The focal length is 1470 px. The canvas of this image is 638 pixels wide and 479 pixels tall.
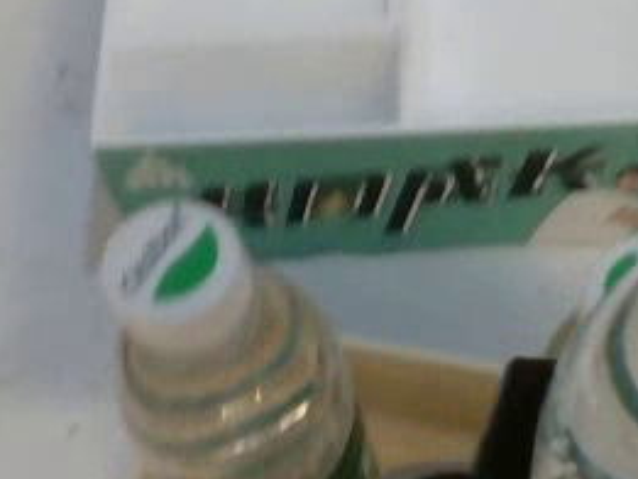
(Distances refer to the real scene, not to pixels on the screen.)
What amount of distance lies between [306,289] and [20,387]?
0.350 ft

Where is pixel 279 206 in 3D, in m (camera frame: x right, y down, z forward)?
(-0.014, -0.012, 0.526)

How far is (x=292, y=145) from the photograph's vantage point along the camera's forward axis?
49.2cm

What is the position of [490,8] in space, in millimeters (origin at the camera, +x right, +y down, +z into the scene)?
(70, -95, 599)

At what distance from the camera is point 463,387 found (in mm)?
501

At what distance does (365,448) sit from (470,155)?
0.112 m

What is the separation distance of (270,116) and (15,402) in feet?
0.445

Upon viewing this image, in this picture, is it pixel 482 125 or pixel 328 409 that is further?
pixel 482 125

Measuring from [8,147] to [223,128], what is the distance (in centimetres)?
10.6

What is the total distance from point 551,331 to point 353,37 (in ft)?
0.415

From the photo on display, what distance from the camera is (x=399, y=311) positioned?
0.539 metres

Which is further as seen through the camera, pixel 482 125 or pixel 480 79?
pixel 480 79

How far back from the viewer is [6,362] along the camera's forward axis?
1.812 ft

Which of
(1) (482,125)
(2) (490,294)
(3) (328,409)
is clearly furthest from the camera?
(2) (490,294)

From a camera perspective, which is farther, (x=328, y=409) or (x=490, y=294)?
(x=490, y=294)

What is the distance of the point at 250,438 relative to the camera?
37.3 cm

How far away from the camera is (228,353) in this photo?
35.2 cm

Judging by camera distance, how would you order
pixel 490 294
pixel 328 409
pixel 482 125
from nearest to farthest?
pixel 328 409
pixel 482 125
pixel 490 294

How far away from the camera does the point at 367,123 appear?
0.533 metres

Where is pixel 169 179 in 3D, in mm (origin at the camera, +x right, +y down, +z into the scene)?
(-51, -21, 513)

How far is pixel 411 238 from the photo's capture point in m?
0.541

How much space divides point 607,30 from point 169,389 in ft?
0.973

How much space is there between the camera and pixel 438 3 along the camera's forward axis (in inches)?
23.76
